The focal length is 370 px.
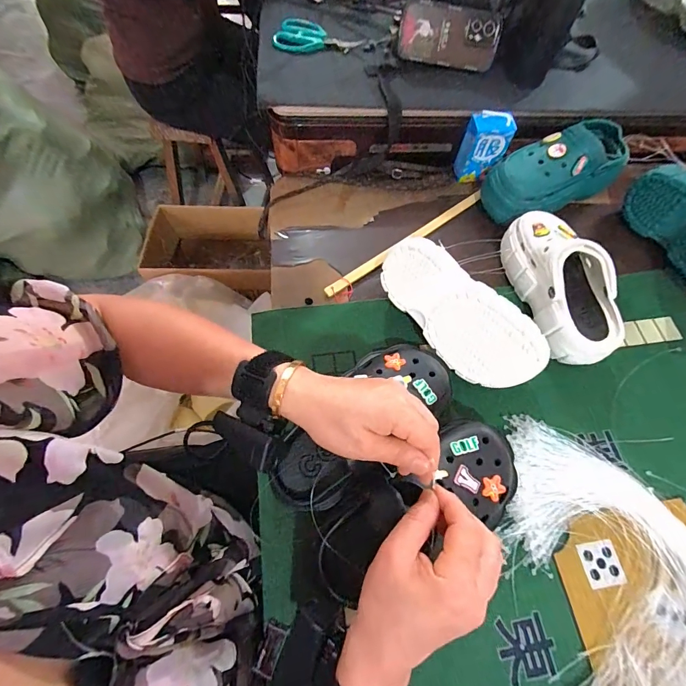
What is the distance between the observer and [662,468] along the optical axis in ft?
1.502

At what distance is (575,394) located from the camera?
0.500 m

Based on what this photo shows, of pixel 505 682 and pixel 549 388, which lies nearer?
pixel 505 682

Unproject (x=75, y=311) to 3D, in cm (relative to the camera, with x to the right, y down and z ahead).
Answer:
(-22.2, -2.6, 30.3)

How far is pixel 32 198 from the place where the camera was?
1.021 metres

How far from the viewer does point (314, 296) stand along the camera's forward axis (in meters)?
0.542

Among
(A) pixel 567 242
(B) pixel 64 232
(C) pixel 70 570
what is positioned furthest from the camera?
(B) pixel 64 232

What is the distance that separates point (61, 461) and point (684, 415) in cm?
69.4

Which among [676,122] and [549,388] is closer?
[549,388]

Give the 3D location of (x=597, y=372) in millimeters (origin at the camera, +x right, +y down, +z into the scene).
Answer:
(360, 41, 516)

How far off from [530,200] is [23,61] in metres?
2.489

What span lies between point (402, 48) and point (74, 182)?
97.8cm

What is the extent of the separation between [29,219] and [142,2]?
667 millimetres

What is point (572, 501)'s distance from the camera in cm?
41.6

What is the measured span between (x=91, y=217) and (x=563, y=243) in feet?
4.167

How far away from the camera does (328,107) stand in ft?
1.911

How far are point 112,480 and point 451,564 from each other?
0.251 m

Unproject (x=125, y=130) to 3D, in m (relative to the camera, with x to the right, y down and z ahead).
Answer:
(-0.813, -0.795, 1.368)

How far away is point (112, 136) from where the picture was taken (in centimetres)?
138.9

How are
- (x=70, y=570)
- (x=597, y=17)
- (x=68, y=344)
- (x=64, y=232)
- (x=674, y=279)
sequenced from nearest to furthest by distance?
(x=70, y=570) < (x=68, y=344) < (x=674, y=279) < (x=597, y=17) < (x=64, y=232)

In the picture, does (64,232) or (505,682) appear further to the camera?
(64,232)

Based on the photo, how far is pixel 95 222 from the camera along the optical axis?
1142 mm

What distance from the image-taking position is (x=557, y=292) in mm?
476
